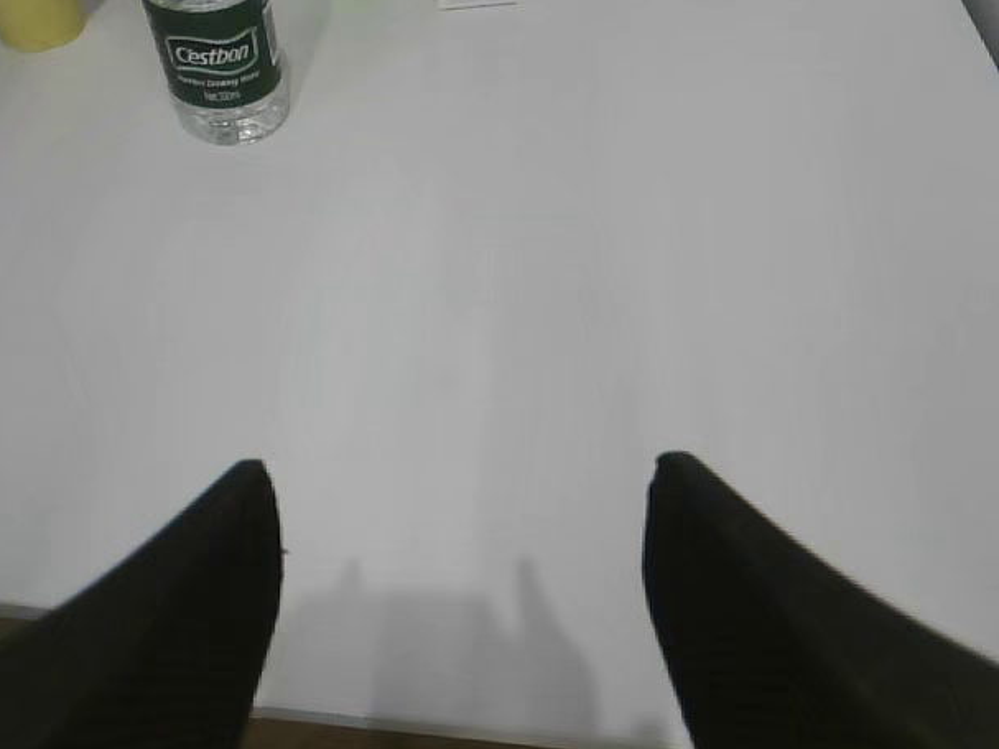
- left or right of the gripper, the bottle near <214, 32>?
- left
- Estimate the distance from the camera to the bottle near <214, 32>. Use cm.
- 36.8 cm
